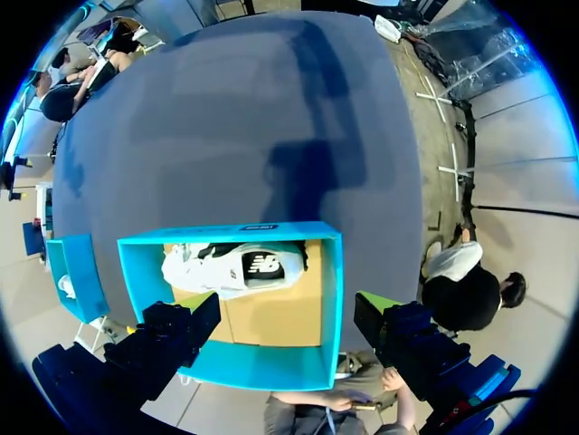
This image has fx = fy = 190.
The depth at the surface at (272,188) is 36.0 cm.
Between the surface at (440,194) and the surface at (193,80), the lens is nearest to the surface at (193,80).
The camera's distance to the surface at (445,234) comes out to 108.7 cm.
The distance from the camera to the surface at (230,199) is 36.6 cm.
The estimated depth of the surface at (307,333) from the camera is 37.7 cm.
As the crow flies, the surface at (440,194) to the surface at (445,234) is 30.7 cm.
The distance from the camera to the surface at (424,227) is 109.4 cm.
